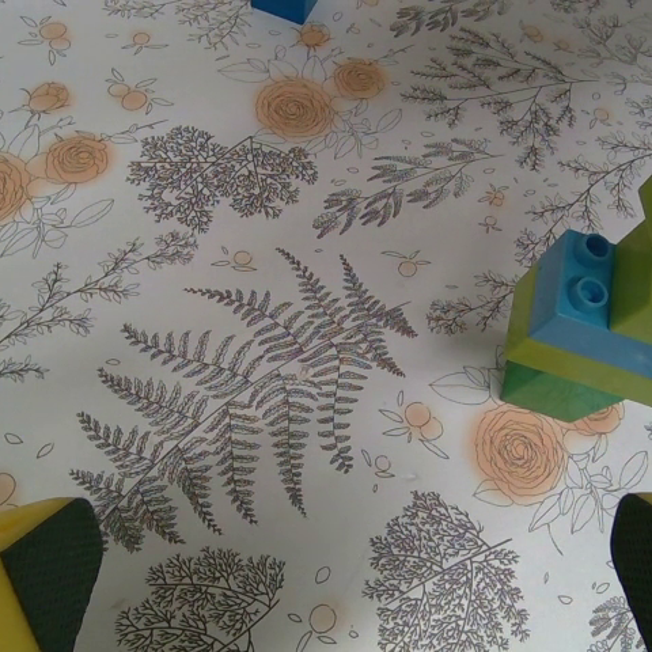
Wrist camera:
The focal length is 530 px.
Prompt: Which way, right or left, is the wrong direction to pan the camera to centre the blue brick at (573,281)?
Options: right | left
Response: left

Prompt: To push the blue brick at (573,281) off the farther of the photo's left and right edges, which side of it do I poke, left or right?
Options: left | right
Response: right

